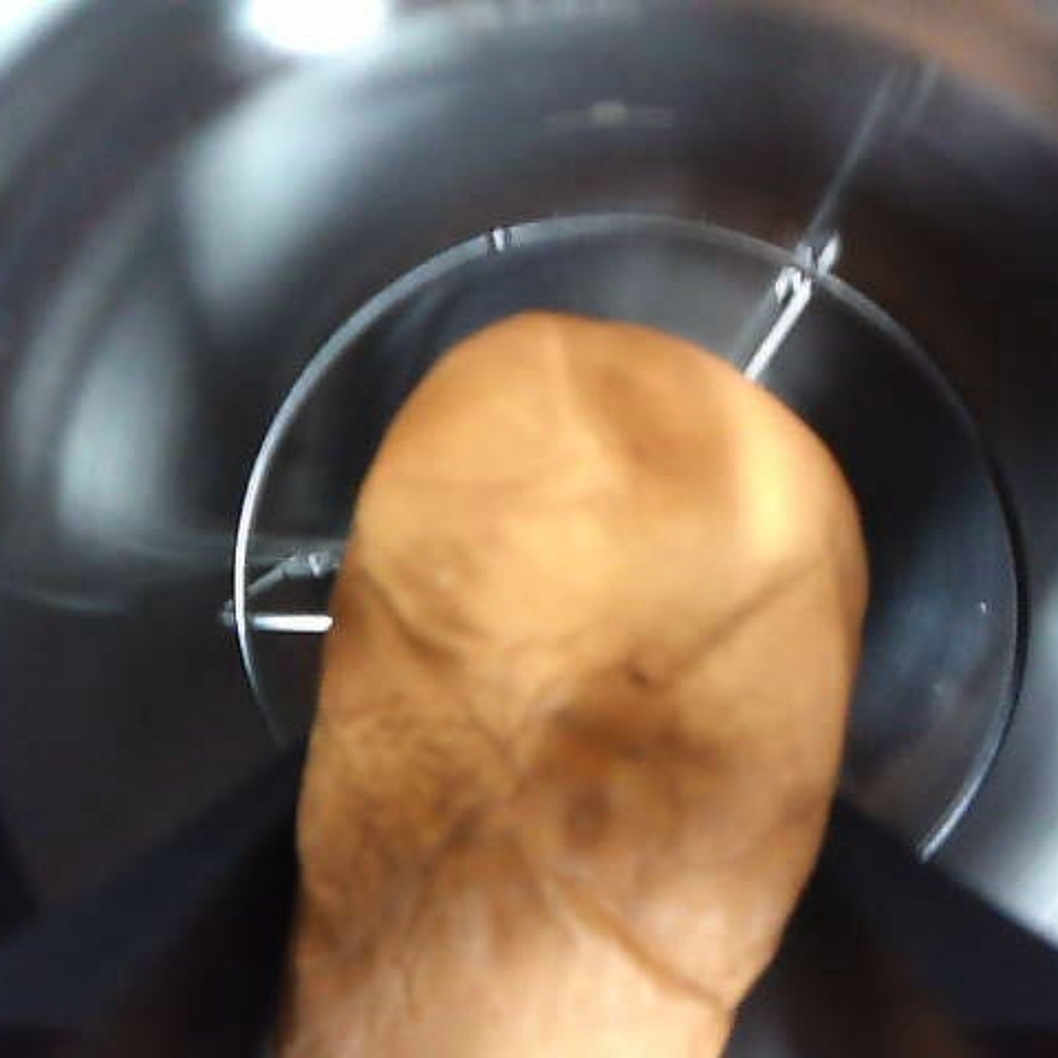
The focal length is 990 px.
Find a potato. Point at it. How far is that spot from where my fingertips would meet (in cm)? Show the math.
Where the fingertips would meet: at (530, 764), depth ≈ 12.3 cm
Potato: at (585, 704), depth ≈ 8.6 cm
Forward = object depth - fingertip depth = 8.6 - 12.3 = -3.7 cm
Right of the fingertips ≈ 0.4 cm
Down from the fingertips ≈ -1.4 cm
Distance = sqrt(forward^2 + right^2 + down^2) = sqrt((-3.7)^2 + 0.4^2 + (-1.4)^2) = 4.0 cm
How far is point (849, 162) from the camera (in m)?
0.147
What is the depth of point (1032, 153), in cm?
13.8
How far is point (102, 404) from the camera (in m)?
0.158
